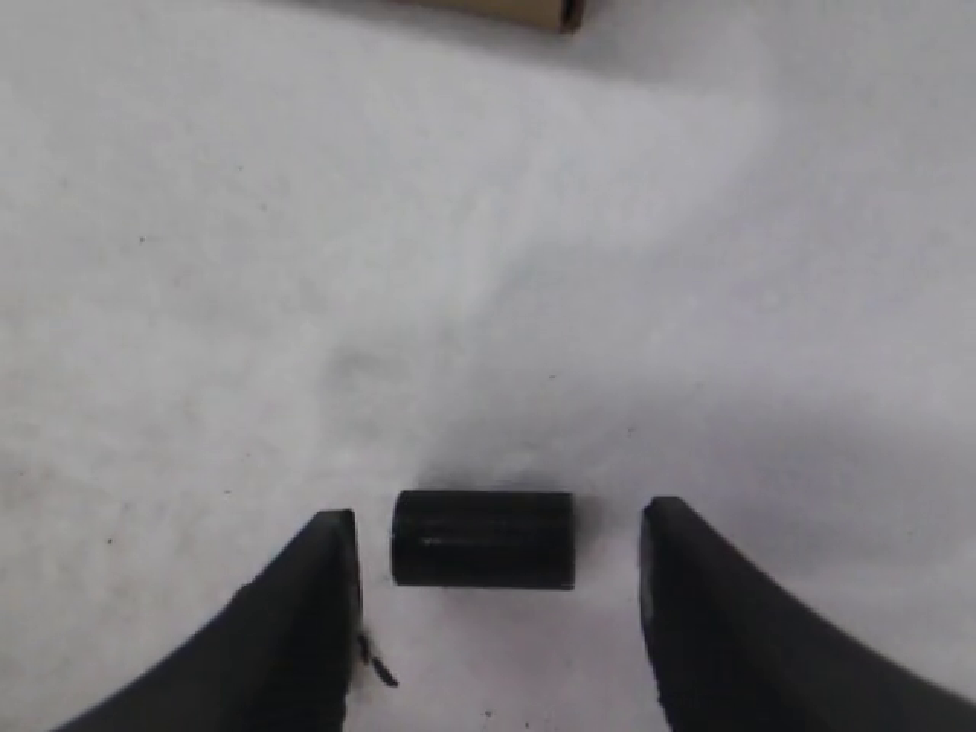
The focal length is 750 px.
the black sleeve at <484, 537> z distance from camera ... 0.14 m
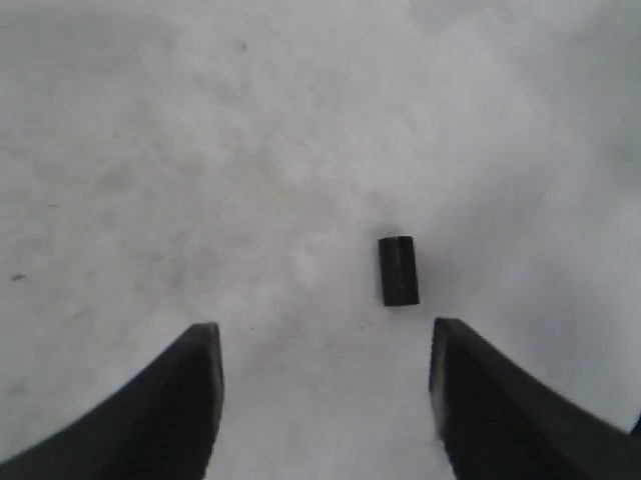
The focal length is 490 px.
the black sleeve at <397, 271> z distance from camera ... 0.26 m
